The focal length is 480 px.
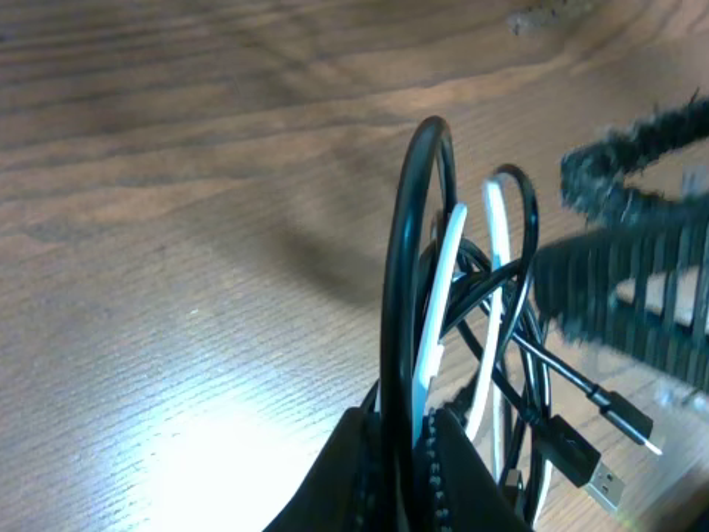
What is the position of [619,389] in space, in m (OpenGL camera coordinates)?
(0.209, -0.097, -0.357)

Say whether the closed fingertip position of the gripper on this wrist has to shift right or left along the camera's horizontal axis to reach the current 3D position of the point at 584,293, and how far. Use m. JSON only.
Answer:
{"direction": "right", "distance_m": 0.033}

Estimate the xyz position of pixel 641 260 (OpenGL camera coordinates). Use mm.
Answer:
(48, 1, -76)

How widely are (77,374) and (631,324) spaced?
0.243m

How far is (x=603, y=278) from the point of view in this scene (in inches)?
3.19

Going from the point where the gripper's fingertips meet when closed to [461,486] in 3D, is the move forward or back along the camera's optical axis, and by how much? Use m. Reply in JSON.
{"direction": "back", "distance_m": 0.033}

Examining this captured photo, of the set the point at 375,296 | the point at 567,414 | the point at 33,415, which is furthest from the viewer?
the point at 567,414

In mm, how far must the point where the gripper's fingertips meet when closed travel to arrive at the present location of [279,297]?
183

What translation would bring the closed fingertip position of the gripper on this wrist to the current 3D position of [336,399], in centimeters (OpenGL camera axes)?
(-1.9, -4.4, -18.6)

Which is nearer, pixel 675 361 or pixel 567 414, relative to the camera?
pixel 675 361

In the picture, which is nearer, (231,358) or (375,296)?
(231,358)

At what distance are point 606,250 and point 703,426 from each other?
0.432 metres

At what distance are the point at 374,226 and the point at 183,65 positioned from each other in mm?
132

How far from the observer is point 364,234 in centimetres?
28.7

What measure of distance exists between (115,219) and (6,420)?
10.2 cm

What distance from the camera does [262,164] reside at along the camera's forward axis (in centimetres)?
26.8

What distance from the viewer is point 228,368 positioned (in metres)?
0.262

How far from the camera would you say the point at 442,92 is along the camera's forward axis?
11.99 inches

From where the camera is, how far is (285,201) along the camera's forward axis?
10.71 inches

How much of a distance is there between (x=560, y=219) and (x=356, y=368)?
18.3 centimetres

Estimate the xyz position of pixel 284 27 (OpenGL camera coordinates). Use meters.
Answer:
(-0.038, 0.133, -0.271)

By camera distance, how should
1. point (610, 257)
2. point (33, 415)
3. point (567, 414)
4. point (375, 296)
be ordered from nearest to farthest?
point (610, 257) → point (33, 415) → point (375, 296) → point (567, 414)

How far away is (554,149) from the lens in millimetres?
335

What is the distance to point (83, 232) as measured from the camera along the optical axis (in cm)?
24.0

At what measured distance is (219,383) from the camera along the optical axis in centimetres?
26.0

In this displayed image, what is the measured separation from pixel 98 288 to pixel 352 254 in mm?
130

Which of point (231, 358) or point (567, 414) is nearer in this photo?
point (231, 358)
